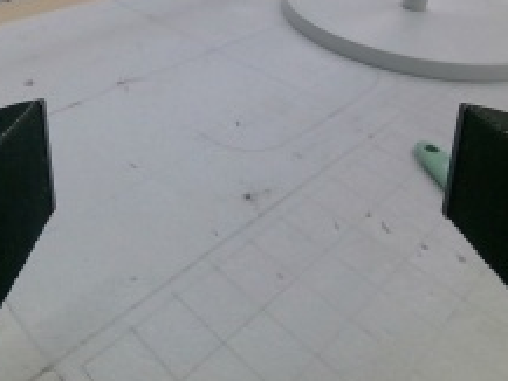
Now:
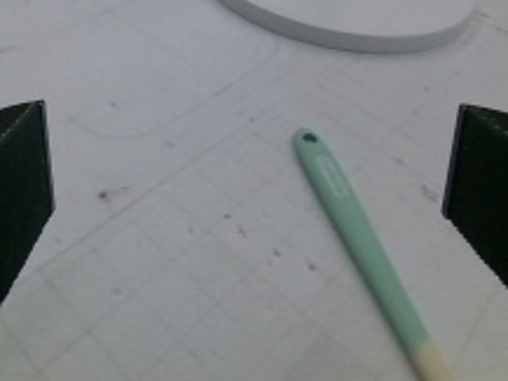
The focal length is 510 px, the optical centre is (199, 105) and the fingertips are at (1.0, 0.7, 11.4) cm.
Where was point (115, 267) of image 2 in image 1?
[274, 256]
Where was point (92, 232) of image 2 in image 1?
[245, 226]
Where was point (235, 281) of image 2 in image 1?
[390, 269]
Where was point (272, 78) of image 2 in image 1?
[380, 102]
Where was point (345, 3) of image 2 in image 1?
[433, 39]
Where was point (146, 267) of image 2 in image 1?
[303, 256]
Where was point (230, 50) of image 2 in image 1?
[335, 80]
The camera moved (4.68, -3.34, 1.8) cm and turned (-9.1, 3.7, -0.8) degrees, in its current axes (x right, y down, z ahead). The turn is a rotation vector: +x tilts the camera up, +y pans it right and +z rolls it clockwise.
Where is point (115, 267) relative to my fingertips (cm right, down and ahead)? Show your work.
In image 1: (274, 256)
Lens distortion: small
Without the rotation = (274, 256) rotated by (9.1, -3.7, 0.8) degrees = (237, 171)
Shift in x = 237 - 115 = 122 px
Pixels from centre = 237 - 199 = 38 px
Depth = (focal length * move right - pixels from centre * move ahead) / shift = (510 * 4.68 - 38 * 1.8) / 122 = (2386.8 - 68.4) / 122 = 2318.4 / 122 = 19.0 cm
Right of the camera = (x - centre x) * depth / focal length = (115 - 199) * 19.0 / 510 = -3.1 cm
Down from the camera = (y - centre y) * depth / focal length = (267 - 105) * 19.0 / 510 = 6.0 cm
From the fingertips = (right, down, depth) - fingertips = (-3.1, 6.0, 19.0) - (1.0, 0.7, 11.4) = (-4.1, 5.3, 7.6) cm
Between the fingers? no
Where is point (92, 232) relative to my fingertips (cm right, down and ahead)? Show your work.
In image 1: (245, 226)
Lens distortion: small
Without the rotation = (245, 226) rotated by (9.1, -3.7, 0.8) degrees = (210, 143)
Shift in x = 210 - 92 = 118 px
Pixels from centre = 210 - 199 = 11 px
Depth = (focal length * move right - pixels from centre * move ahead) / shift = (510 * 4.68 - 11 * 1.8) / 118 = (2386.8 - 19.8) / 118 = 2367 / 118 = 20.1 cm
Right of the camera = (x - centre x) * depth / focal length = (92 - 199) * 20.1 / 510 = -4.2 cm
Down from the camera = (y - centre y) * depth / focal length = (232 - 105) * 20.1 / 510 = 5.0 cm
From the fingertips = (right, down, depth) - fingertips = (-4.2, 5.0, 20.1) - (1.0, 0.7, 11.4) = (-5.2, 4.3, 8.7) cm
Between the fingers? no
